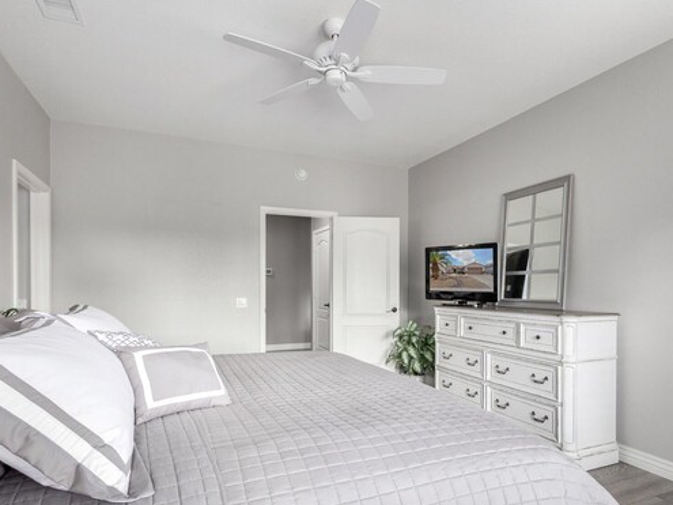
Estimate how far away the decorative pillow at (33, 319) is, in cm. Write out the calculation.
Edge pixels: (7, 318), (56, 318)
Physical size ≈ 16.1 cm
Size in the image = 56 − 7 = 49 px
Focal length ≈ 420 px
Depth = focal length × physical size ÷ size in the image = 420 × 16.1 ÷ 49 = 138.0 cm
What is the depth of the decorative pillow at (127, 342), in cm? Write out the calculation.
Edge pixels: (96, 338), (158, 343)
Physical size ≈ 26.4 cm
Size in the image = √((158 − 96)² + (343 − 338)²) = 62 px
Depth = focal length × physical size ÷ size in the image = 420 × 26.4 ÷ 62 = 178.8 cm
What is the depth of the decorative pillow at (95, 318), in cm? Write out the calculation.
Edge pixels: (58, 315), (132, 332)
Physical size ≈ 34.3 cm
Size in the image = √((132 − 58)² + (332 − 315)²) = 76 px
Depth = focal length × physical size ÷ size in the image = 420 × 34.3 ÷ 76 = 189.6 cm
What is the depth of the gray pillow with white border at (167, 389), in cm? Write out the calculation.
Edge pixels: (132, 386), (218, 368)
Physical size ≈ 30.3 cm
Size in the image = √((218 − 132)² + (386 − 368)²) = 88 px
Depth = focal length × physical size ÷ size in the image = 420 × 30.3 ÷ 88 = 144.6 cm
